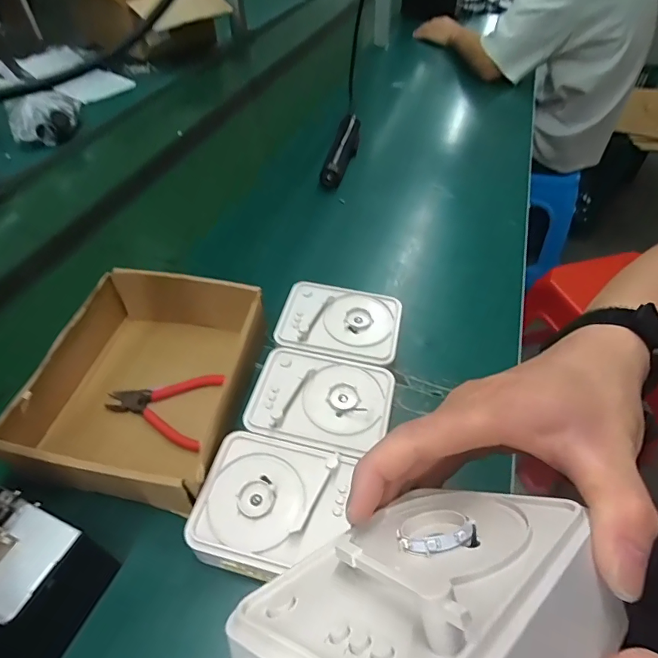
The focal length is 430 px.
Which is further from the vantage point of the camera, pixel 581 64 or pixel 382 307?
pixel 581 64

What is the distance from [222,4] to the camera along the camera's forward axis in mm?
1120

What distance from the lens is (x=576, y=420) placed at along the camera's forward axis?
190mm

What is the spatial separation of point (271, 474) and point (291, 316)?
0.563 feet

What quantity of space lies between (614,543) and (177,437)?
35.0cm

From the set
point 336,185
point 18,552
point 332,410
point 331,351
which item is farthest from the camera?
point 336,185

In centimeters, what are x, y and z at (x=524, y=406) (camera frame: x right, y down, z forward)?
(9.0, 3.6, 19.5)

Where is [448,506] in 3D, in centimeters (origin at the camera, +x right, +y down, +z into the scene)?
(5.8, 8.6, 20.7)

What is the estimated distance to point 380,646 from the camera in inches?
4.82

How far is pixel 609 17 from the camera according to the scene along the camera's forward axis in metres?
0.940

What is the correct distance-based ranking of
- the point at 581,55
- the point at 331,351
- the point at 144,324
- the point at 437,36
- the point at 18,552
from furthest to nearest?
the point at 437,36
the point at 581,55
the point at 144,324
the point at 331,351
the point at 18,552

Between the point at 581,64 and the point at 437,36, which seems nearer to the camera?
the point at 581,64

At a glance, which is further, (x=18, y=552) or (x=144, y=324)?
(x=144, y=324)

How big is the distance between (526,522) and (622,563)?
0.035m

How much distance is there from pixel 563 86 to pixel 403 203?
0.739 m

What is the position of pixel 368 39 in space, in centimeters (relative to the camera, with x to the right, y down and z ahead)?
(11.0, -81.6, 119.8)

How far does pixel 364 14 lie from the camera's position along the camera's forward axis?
1.198 m

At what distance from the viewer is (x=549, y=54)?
1.023m

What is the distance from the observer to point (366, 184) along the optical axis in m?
0.721

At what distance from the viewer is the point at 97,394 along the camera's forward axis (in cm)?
43.4

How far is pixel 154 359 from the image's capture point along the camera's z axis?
0.467m

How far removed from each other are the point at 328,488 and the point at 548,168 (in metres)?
1.288

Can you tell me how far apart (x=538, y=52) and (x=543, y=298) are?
1.945 feet
